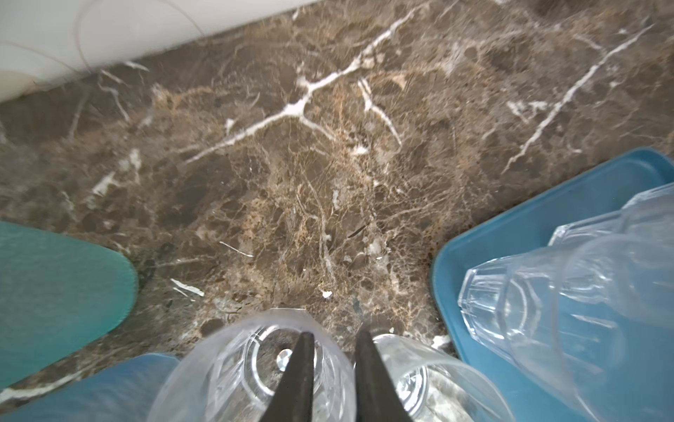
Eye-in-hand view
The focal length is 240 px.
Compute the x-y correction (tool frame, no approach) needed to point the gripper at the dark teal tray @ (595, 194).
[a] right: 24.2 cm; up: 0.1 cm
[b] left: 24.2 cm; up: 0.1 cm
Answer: [a]
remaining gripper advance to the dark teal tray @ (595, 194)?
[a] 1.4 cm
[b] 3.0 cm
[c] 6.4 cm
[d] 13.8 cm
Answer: [d]
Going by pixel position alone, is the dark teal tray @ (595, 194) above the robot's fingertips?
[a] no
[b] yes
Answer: [b]
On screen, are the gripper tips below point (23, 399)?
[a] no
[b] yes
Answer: [a]
